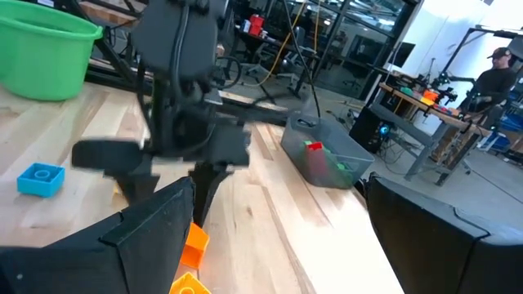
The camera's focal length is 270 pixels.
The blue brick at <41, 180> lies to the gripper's left.
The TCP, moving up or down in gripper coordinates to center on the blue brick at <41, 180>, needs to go 8.6 cm down.
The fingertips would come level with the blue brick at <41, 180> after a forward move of 16.5 cm.
